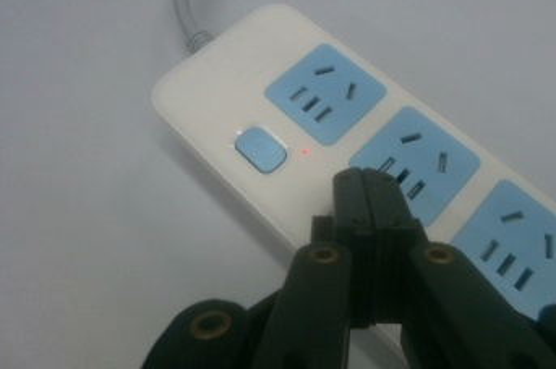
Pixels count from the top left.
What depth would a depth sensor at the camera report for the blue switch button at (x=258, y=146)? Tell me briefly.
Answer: 4.8 inches, roughly.
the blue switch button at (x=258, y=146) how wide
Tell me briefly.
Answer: About 0.4 inches across.
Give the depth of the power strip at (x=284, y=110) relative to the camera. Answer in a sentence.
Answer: I'd say 5.0 inches.
